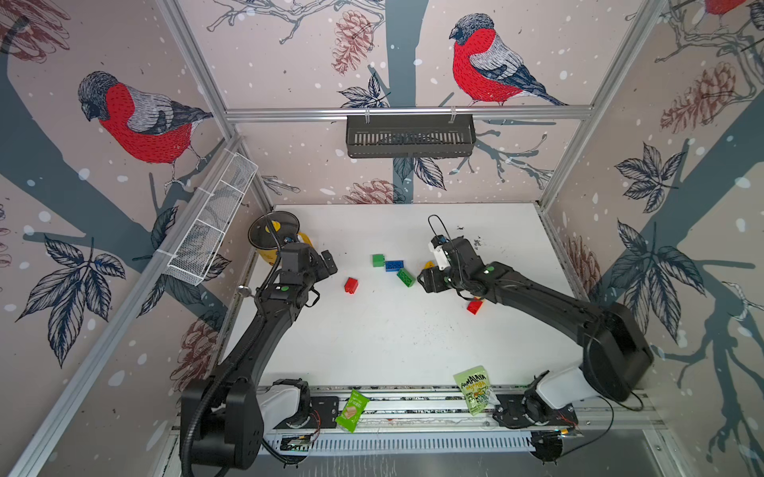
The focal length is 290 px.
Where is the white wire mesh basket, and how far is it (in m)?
(222, 205), 0.921 m
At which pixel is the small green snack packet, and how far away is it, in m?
(348, 419), 0.726 m
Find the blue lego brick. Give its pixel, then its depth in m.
(390, 266), 1.015 m
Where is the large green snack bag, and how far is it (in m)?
(474, 382), 0.785 m
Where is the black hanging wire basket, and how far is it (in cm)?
(367, 135), 95.7 cm
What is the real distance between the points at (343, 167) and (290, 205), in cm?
31.1
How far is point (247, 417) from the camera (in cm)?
40.1
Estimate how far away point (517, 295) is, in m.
0.557
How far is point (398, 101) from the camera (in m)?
0.952
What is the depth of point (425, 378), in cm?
80.4
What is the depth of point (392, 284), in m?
0.998
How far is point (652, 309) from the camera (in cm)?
73.0
